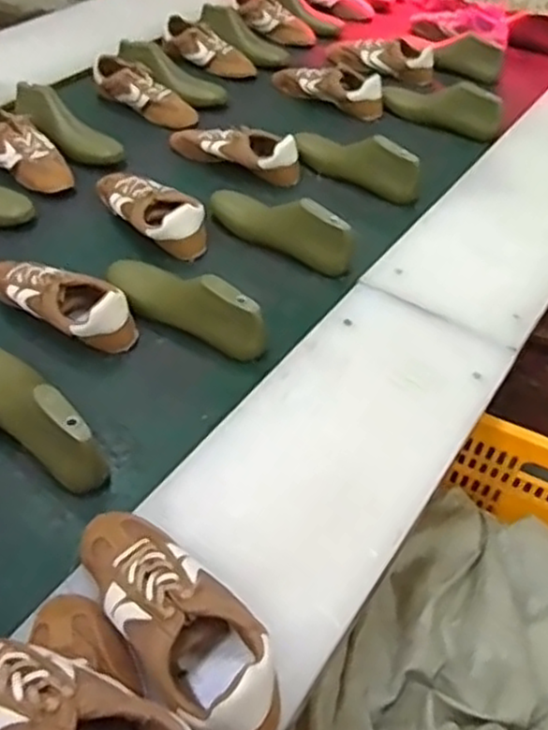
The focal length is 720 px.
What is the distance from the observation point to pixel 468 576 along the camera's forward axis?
95.6 centimetres

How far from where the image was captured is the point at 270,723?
0.594m

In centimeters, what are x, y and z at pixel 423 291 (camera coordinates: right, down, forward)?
(21.9, -10.8, 106.1)

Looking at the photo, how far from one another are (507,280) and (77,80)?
1012mm

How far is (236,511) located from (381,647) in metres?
0.247

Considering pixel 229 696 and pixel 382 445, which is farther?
pixel 382 445

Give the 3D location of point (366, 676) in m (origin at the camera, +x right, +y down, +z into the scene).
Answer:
(0.106, 0.356, 0.848)

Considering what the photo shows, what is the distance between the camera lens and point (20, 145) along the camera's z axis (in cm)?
123.4

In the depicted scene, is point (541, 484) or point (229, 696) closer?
point (229, 696)

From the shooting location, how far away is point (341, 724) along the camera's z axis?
821 mm

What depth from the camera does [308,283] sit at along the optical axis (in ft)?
3.714

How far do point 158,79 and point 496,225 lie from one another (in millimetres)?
751

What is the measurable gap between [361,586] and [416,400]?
0.270 meters

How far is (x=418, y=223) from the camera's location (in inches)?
46.73

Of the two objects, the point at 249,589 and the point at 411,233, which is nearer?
the point at 249,589

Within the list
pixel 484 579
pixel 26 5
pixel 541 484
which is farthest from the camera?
pixel 26 5

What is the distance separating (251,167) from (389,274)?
38.0 cm

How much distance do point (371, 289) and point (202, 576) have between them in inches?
21.36

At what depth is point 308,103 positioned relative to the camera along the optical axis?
1.559m

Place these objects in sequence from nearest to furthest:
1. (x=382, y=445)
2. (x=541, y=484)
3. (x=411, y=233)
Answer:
(x=382, y=445)
(x=541, y=484)
(x=411, y=233)

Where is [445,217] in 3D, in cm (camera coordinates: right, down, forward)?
(28.7, -24.8, 120.9)

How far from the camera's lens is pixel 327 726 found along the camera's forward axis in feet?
2.624

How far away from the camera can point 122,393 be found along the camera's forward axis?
3.104 feet
